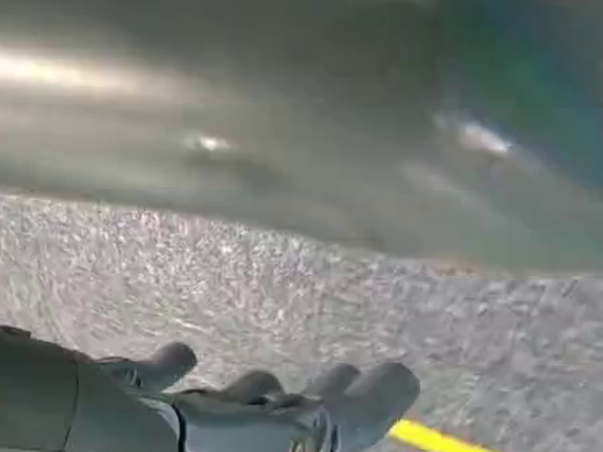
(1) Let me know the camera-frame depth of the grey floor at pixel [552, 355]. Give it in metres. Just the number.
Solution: 0.720
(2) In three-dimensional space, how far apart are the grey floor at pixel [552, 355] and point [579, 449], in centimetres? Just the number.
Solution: 14.5
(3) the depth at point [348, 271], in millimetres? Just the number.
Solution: 787
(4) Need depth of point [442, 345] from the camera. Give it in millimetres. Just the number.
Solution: 778
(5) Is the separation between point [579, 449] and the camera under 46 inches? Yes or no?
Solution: yes
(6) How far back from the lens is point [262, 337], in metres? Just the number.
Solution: 0.906
